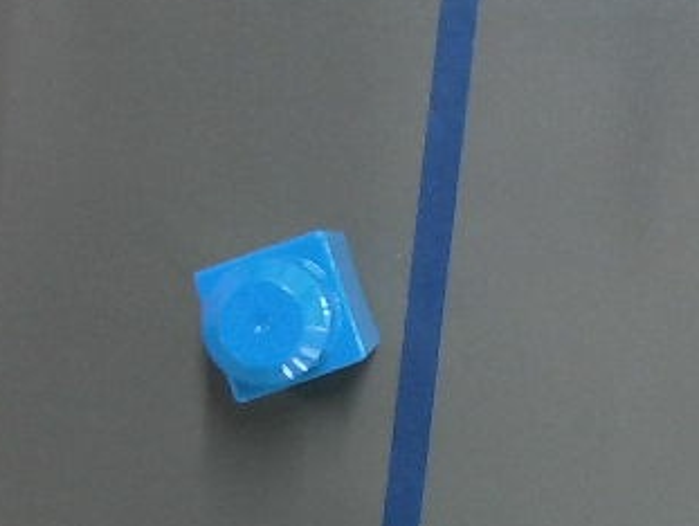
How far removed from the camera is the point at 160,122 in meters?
0.279

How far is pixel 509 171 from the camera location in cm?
26.9

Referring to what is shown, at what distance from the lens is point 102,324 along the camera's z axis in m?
0.282

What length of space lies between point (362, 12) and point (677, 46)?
0.083 meters

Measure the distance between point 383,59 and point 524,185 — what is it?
0.050m

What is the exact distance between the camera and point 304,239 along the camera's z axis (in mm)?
240

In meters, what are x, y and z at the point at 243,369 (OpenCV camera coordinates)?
(-0.022, 0.022, 0.223)

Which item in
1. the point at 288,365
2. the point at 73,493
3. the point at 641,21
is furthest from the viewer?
the point at 73,493

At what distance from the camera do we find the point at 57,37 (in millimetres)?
282

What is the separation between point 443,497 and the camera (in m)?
0.274

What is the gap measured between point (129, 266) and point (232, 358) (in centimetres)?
7.0

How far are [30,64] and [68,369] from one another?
8.0 cm

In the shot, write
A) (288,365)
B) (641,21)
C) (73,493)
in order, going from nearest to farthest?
(288,365)
(641,21)
(73,493)

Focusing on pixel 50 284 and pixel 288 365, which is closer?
pixel 288 365

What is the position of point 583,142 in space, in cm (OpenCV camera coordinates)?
(6.1, -3.2, 26.7)

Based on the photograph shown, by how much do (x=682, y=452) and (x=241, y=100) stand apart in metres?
0.148

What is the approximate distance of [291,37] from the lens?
10.82 inches

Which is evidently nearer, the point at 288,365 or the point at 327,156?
the point at 288,365

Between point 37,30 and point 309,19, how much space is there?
0.071m

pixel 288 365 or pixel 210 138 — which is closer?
pixel 288 365

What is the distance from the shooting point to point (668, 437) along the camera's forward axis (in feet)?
0.874

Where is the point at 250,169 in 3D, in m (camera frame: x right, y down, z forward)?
(-0.025, -0.024, 0.277)

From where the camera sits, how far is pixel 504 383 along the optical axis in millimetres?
271
